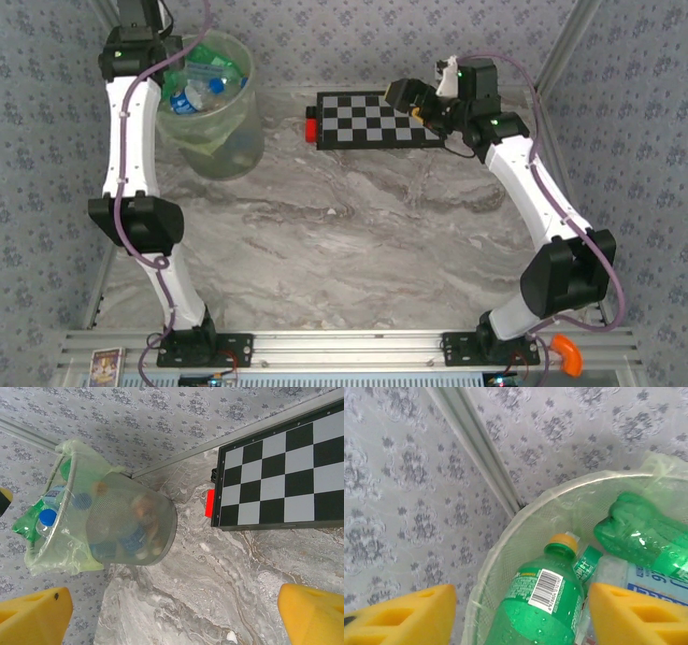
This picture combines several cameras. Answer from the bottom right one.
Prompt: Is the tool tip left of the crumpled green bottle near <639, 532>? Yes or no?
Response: Yes.

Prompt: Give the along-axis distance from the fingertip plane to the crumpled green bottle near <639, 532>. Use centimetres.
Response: 9.3

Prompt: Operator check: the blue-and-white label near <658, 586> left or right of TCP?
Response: right

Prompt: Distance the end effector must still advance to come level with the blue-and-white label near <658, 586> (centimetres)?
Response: 4.3

